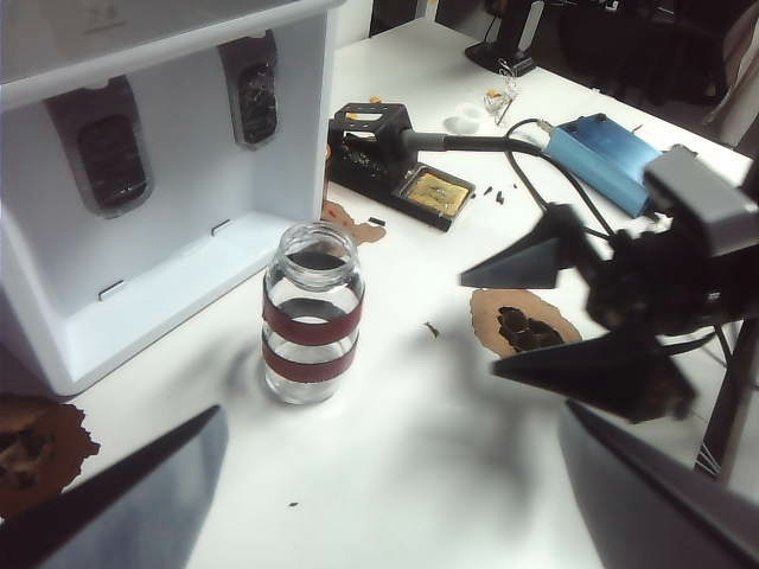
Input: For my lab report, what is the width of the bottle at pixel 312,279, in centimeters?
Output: 5.7cm
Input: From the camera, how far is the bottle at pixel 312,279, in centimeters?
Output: 30.1cm
